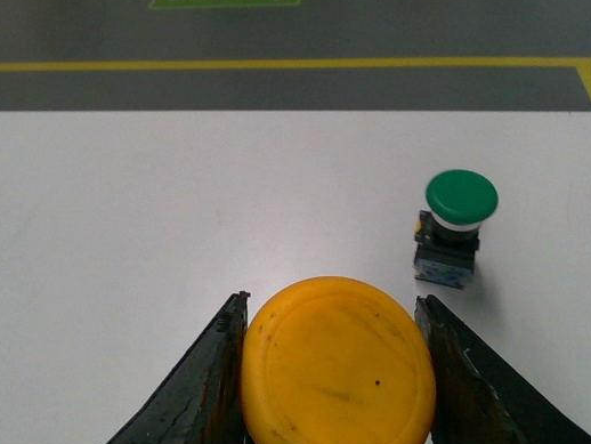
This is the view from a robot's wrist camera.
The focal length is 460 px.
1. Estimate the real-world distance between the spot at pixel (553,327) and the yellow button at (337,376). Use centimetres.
24.4
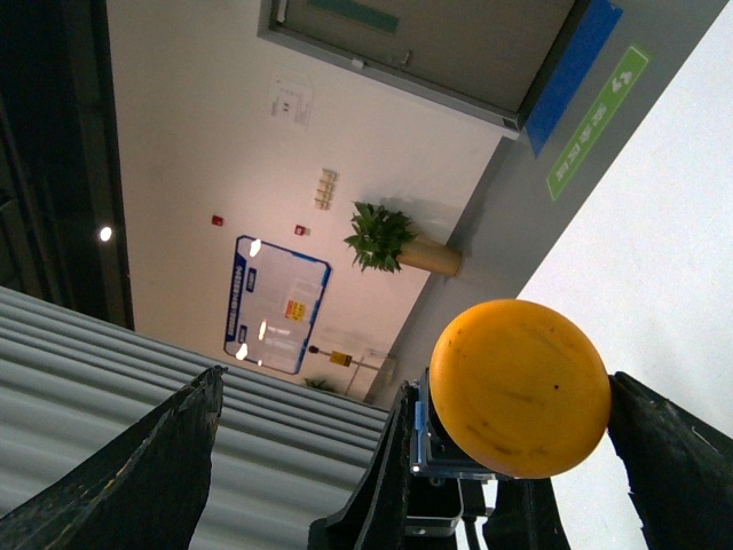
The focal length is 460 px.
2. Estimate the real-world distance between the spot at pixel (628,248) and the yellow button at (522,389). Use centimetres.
42.9
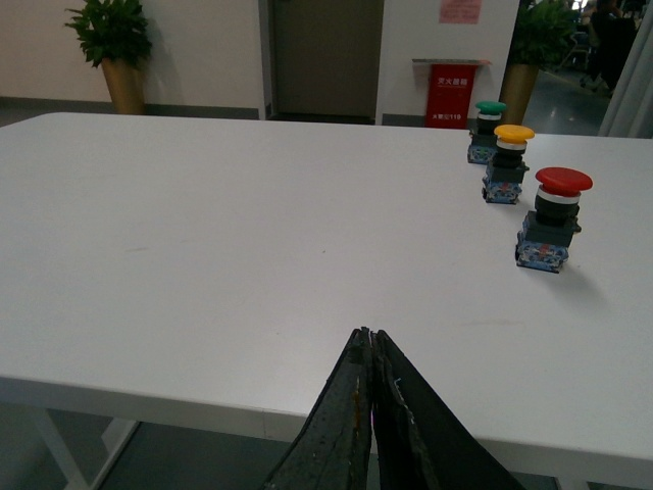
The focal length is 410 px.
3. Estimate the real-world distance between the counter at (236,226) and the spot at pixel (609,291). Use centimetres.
31.0
